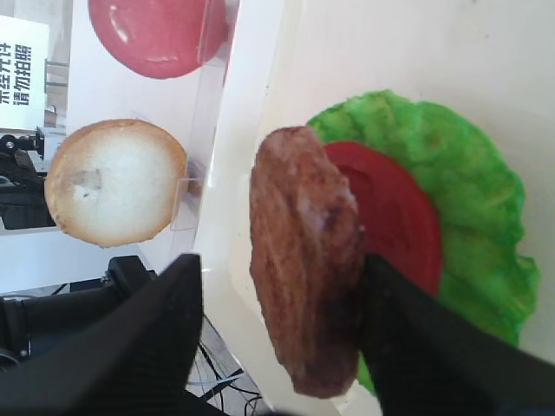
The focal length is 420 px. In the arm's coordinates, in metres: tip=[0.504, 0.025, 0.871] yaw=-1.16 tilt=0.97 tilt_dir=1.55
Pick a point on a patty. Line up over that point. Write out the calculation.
Patty: at (303, 260)
Where the gripper would land: (286, 279)
Offset right in the image ≈ 0.010 m
Offset up in the image ≈ 0.008 m
Image right, in the arm's axes = (cos(yaw), sin(yaw)) = (cos(-1.16), sin(-1.16)) = (0.399, -0.917)
Image up, in the arm's axes = (-sin(yaw), cos(yaw)) = (0.917, 0.399)
Move = offset right × image right + offset up × image up = 0.010 × (0.399, -0.917) + 0.008 × (0.917, 0.399) = (0.011, -0.006) m
New position = tip + move = (0.504, 0.025) + (0.011, -0.006) = (0.515, 0.019) m
Length of the move = √(0.011² + (-0.006)²) = 0.013 m
Lined up before moving (within 0.02 m)? 0.013 < 0.02, so yes
